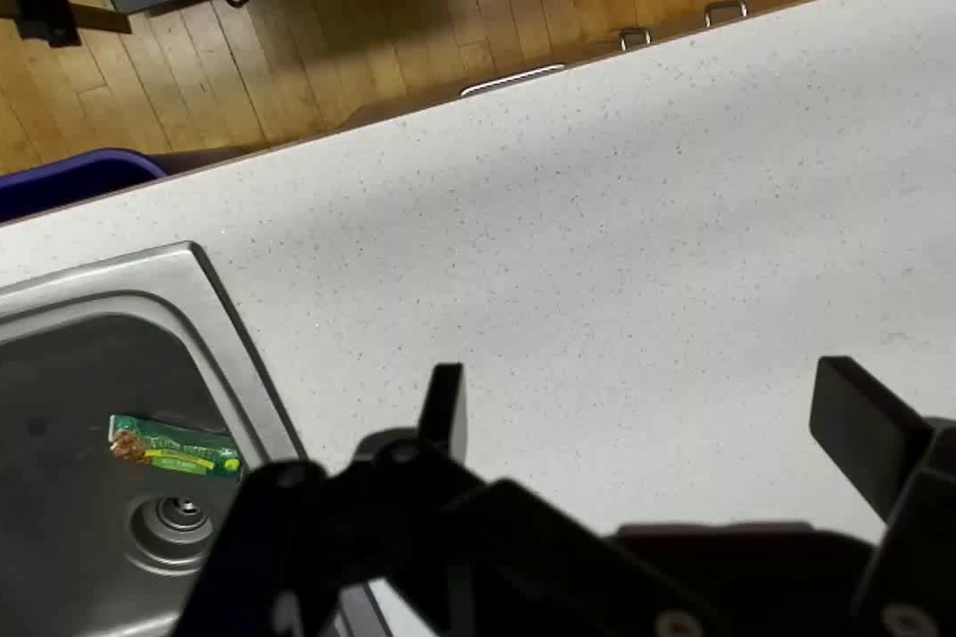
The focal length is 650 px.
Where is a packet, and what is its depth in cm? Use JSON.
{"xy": [178, 447], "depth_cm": 64.6}
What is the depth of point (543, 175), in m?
0.480
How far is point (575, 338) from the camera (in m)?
0.536
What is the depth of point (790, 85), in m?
0.478
